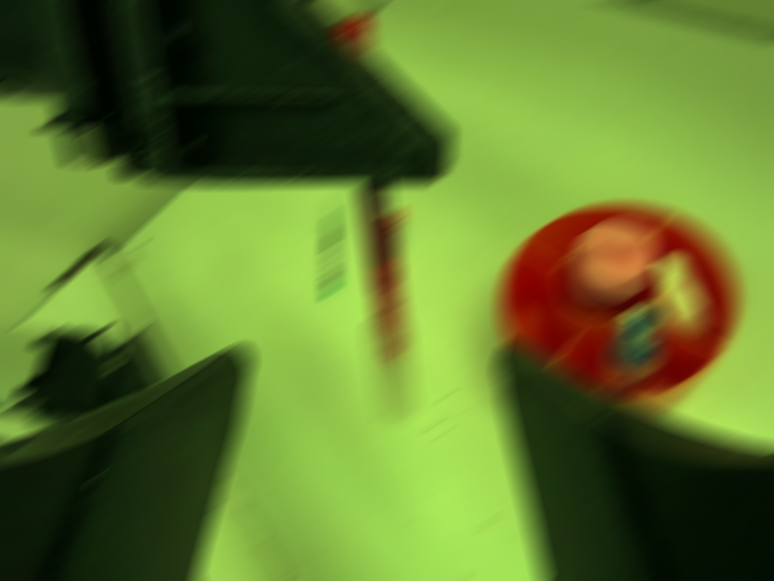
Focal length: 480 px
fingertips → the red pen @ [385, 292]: 1.1 inches
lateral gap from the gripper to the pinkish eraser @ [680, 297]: Right by 8.3 inches
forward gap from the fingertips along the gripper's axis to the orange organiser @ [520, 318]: 6.0 inches
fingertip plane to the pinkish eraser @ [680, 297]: 5.1 inches
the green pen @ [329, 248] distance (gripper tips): 16.4 inches
